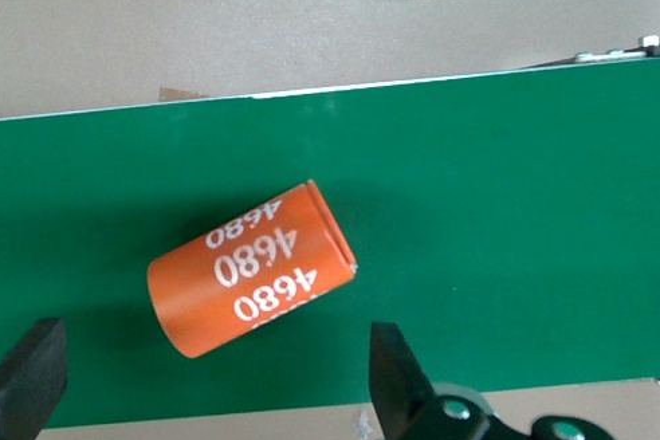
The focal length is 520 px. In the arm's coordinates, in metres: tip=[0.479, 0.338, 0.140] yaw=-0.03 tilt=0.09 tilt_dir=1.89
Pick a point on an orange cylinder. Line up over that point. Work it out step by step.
Orange cylinder: pixel (275, 258)
Spot straight below the gripper: (228, 310)
Error right in the picture: about 0.016 m
Error up in the picture: about 0.020 m
Picture right, in the arm's axes = (cos(yaw), sin(yaw)) = (cos(-0.03), sin(-0.03)) = (1.000, -0.030)
Picture up, in the arm's axes = (-sin(yaw), cos(yaw)) = (0.030, 1.000)
Move = error right * picture right + error up * picture up = 0.016 * (1.000, -0.030) + 0.020 * (0.030, 1.000) = (0.017, 0.020) m
Target = tip + move = (0.479, 0.338) + (0.017, 0.020) = (0.496, 0.358) m
Length of the move = sqrt(0.017^2 + 0.020^2) = 0.026 m
Lined up already (within 0.02 m)? 0.026 >= 0.02, so no
